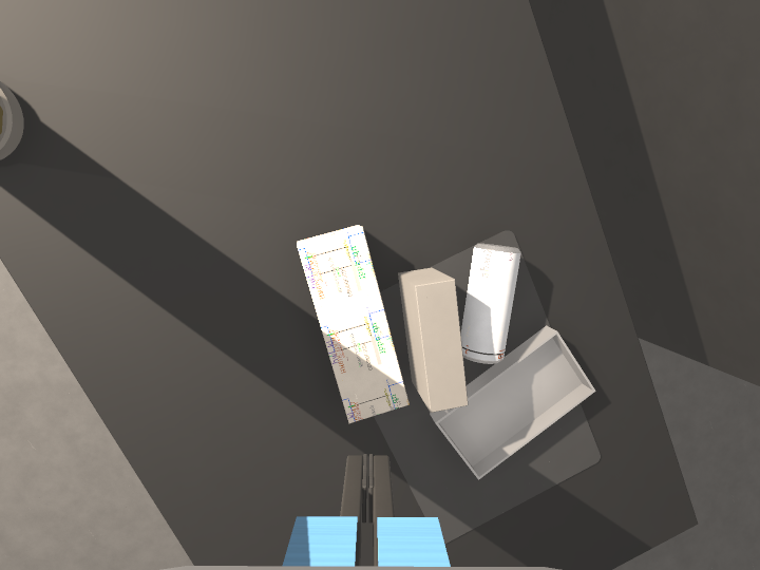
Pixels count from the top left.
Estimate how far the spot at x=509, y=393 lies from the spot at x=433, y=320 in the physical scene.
0.197 meters

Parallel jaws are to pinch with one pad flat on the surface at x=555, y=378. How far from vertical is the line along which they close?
0°

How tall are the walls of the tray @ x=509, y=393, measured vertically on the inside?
0.024 meters

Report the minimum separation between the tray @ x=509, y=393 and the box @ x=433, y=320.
0.030 meters

